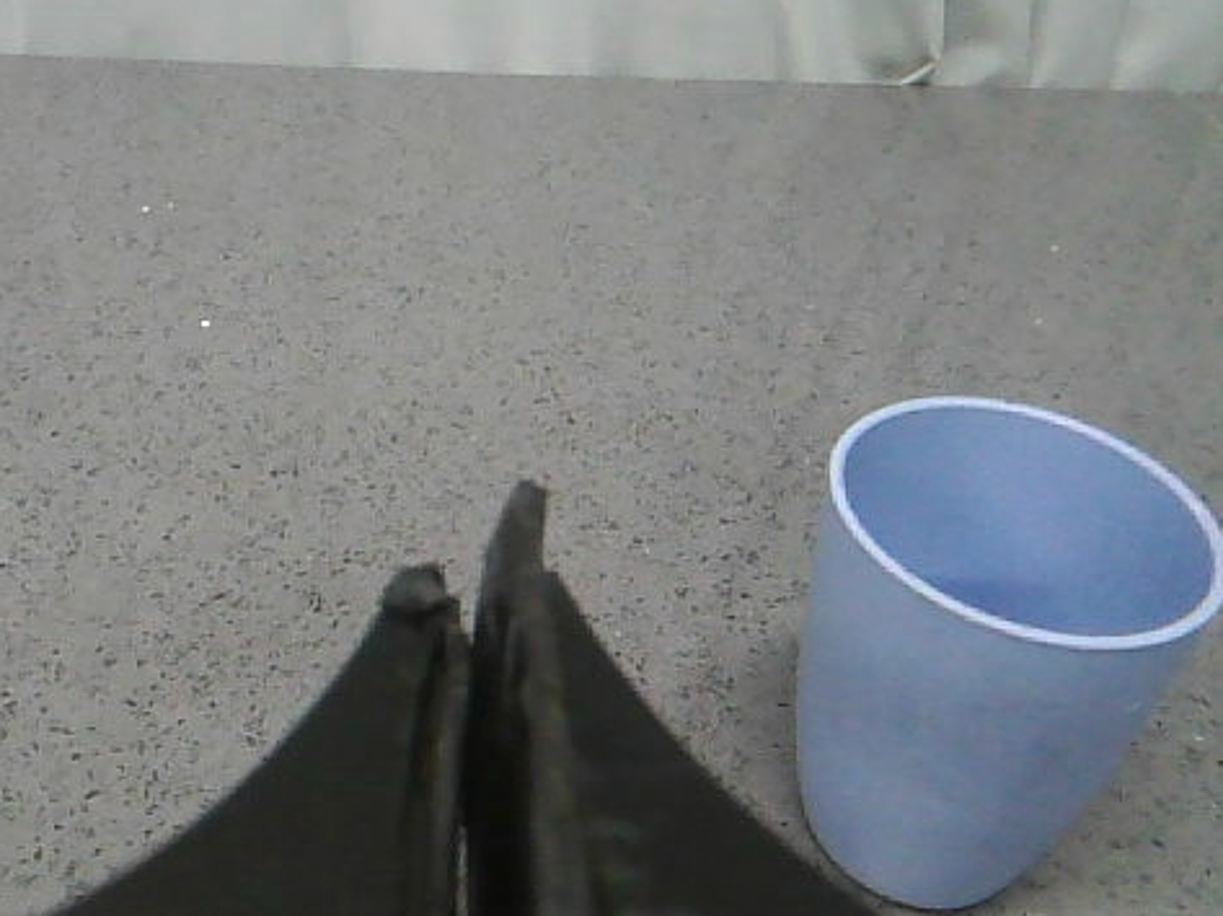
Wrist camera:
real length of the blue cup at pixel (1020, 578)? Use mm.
approximately 119 millimeters
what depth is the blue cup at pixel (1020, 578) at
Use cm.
approximately 31.0 centimeters
